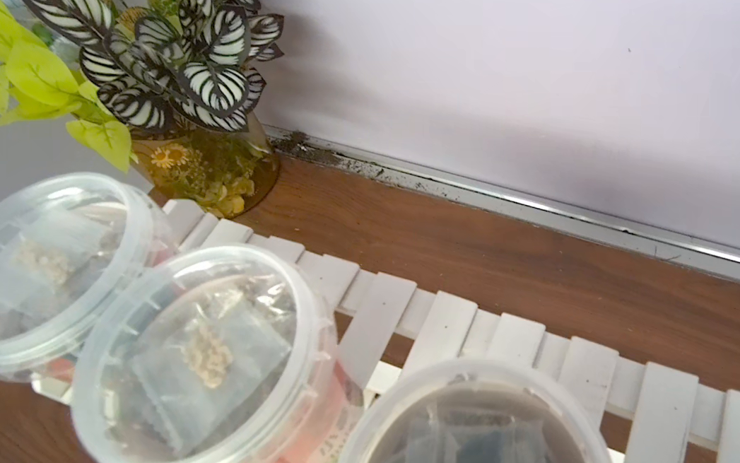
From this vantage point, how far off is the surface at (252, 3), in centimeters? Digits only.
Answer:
57.4
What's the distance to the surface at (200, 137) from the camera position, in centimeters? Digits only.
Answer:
64.5
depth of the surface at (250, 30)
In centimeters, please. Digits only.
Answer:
50.9
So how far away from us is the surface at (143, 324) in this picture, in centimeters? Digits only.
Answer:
16.2
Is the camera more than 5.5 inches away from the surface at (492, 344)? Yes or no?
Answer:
yes
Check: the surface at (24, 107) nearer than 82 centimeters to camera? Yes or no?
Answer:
yes
